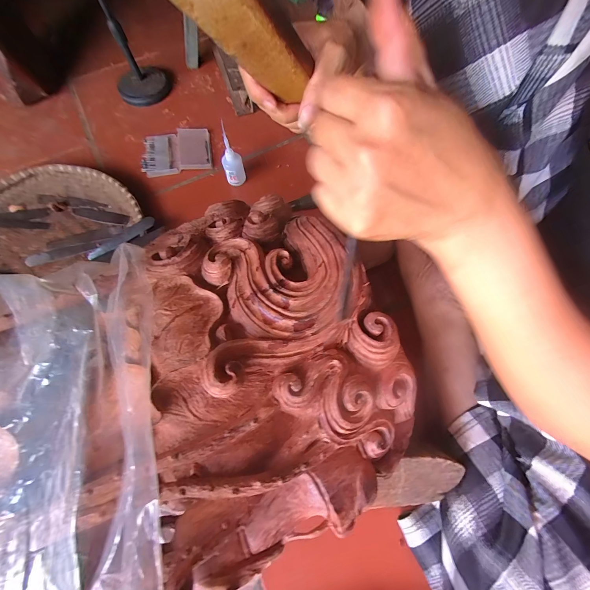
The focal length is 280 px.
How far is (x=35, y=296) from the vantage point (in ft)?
0.691

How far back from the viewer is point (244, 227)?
0.879 feet

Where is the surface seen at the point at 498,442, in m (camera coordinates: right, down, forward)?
(0.218, 0.157, 0.295)

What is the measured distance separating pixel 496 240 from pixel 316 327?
12.9cm

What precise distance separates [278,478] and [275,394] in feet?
0.172

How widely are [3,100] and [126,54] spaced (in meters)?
0.284

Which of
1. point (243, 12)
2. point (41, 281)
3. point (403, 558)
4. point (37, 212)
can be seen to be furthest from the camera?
point (37, 212)

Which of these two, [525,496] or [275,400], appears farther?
[525,496]

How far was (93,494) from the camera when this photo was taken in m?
0.165

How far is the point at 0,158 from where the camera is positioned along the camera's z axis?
1.799 feet

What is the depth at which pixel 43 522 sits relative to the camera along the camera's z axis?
0.481ft

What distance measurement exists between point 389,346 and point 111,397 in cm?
22.6

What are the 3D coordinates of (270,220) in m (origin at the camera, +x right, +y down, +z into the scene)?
(-0.024, -0.074, 0.270)

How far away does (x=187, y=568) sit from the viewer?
14.6 cm

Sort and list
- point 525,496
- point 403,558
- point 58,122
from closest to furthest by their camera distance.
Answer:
1. point 525,496
2. point 403,558
3. point 58,122

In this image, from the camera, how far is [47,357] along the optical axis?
191mm

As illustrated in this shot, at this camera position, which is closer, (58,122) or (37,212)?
(37,212)

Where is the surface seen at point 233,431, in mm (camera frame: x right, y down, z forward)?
(-42, 93, 188)

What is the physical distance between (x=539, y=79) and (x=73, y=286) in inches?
14.42

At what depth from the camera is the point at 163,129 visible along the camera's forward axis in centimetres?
59.3

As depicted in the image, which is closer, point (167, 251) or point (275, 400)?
point (275, 400)

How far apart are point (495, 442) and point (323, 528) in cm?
21.1

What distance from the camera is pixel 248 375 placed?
0.665 ft
